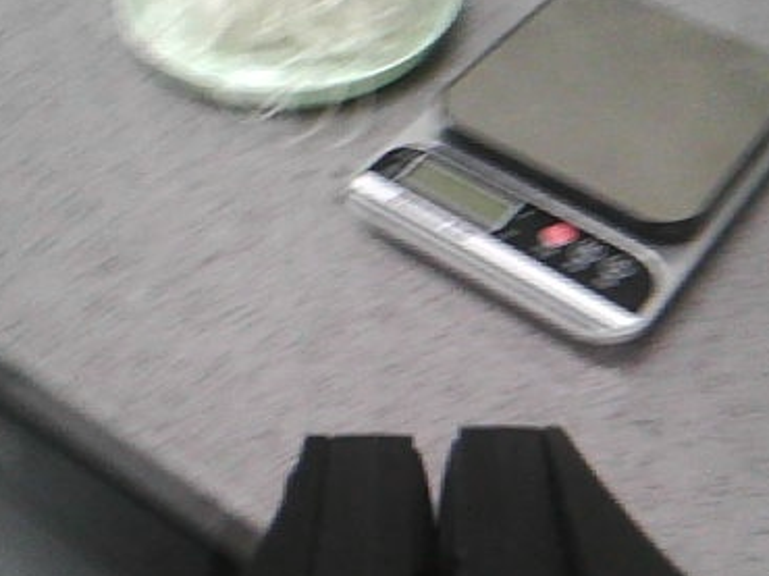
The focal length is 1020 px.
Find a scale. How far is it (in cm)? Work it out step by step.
Pixel: (587, 161)
Edges: (476, 62), (712, 246)
Span in pixels = sqrt((712 - 476)^2 + (246 - 62)^2) = 299 px
Real span: about 14.2 cm
Depth = focal length * real span / span in pixels = 1020 * 14.2 / 299 = 48.4 cm
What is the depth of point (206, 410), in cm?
39.5
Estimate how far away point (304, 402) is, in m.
0.399
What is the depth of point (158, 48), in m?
0.529
